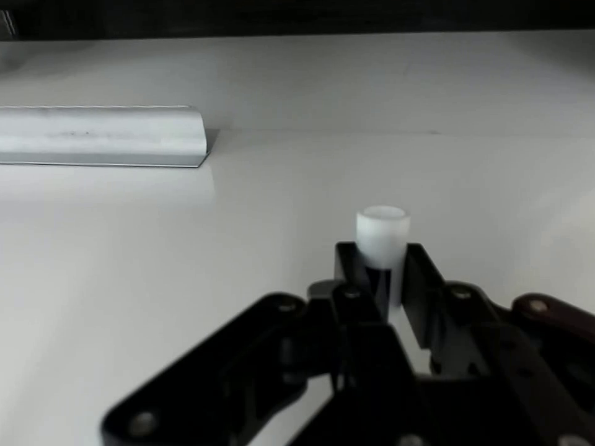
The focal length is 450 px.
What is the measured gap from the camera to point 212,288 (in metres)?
0.315

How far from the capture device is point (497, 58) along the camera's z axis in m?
0.902

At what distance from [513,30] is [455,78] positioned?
56.4 cm

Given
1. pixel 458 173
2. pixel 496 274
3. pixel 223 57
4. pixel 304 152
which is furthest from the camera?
pixel 223 57

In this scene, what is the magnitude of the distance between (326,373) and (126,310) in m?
0.213

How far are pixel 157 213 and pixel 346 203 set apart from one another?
17.1 centimetres

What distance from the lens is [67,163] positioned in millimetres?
513

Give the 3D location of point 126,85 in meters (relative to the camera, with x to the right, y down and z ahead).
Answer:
(-0.329, -0.265, 0.876)

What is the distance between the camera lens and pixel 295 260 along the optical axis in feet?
1.106

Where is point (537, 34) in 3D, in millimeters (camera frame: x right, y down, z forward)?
(565, -444, 1077)

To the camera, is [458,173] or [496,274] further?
[458,173]

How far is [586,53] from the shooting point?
0.891 m

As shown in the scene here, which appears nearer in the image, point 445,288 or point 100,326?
point 445,288

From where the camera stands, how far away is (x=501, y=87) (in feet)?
2.380

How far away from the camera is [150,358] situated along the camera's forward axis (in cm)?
26.4

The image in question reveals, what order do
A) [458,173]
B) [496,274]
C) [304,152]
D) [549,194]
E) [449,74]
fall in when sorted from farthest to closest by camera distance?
[449,74], [304,152], [458,173], [549,194], [496,274]

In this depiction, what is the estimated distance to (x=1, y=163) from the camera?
0.529 m

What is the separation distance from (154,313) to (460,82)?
65.8 cm

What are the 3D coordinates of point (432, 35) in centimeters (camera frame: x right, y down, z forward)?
(34.1, -47.5, 115.5)

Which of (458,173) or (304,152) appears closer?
(458,173)

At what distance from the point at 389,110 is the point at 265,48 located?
23.61 inches

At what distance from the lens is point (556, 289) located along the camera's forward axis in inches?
11.62
